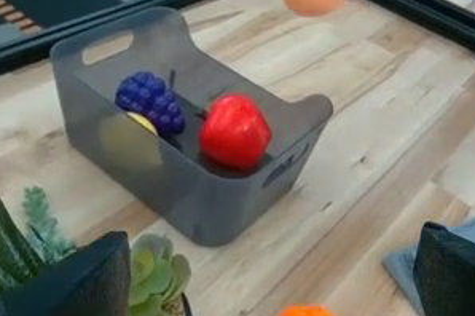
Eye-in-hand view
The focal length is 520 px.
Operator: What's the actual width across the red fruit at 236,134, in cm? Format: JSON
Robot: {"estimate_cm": 5.5}
